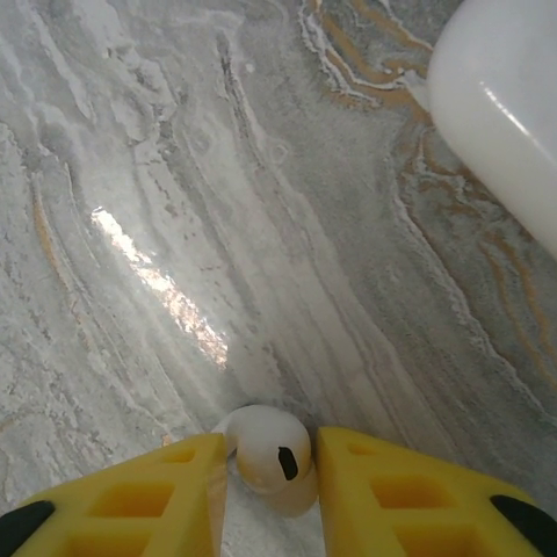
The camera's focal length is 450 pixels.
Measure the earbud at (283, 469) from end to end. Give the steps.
Physical size ≈ 2.5 cm
Edge pixels: (245, 406), (307, 509)
Apparent size = sqrt((307 - 245)^2 + (509 - 406)^2) = 120 px
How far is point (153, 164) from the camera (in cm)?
9.5
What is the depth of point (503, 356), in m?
0.08
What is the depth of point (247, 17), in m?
0.09
